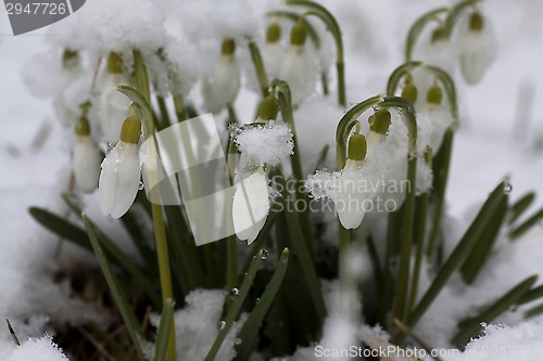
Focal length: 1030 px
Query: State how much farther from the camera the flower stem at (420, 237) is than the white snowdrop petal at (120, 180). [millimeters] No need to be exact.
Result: approx. 55 millimeters
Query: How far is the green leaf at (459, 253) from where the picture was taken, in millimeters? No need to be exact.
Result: approx. 307 millimeters
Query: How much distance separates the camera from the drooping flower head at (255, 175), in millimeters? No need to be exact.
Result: approx. 267 millimeters
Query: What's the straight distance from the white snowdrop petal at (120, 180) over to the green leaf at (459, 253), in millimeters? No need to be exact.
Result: approx. 106 millimeters
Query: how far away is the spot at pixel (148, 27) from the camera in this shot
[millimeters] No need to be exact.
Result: approx. 307 millimeters
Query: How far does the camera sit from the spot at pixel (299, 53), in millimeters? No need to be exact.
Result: approx. 332 millimeters
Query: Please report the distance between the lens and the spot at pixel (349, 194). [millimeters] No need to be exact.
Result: approx. 265 millimeters
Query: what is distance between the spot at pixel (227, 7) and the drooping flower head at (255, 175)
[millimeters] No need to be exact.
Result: approx. 89 millimeters
